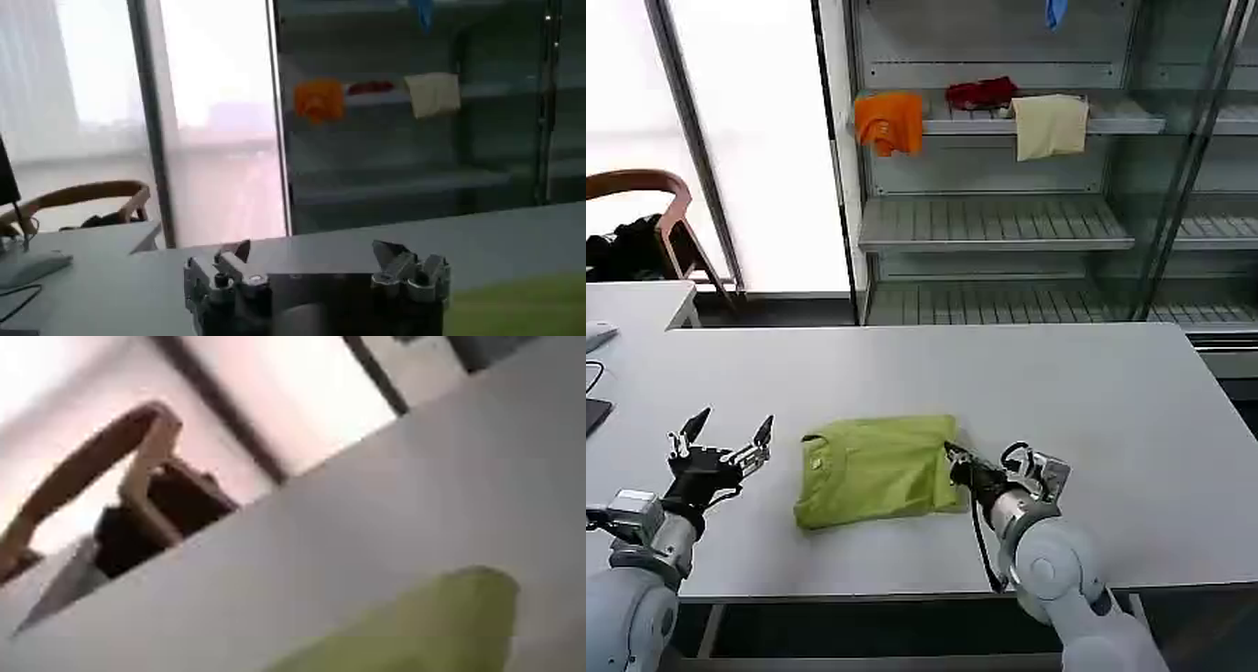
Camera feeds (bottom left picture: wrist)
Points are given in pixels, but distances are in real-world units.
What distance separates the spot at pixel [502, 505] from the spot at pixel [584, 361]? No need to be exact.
around 13 centimeters
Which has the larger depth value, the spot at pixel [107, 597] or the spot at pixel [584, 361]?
the spot at pixel [107, 597]
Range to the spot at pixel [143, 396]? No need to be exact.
around 207 centimeters
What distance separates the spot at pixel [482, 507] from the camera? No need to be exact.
around 39 centimeters
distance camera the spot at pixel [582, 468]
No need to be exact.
around 35 centimeters
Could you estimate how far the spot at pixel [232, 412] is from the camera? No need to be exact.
around 199 centimeters
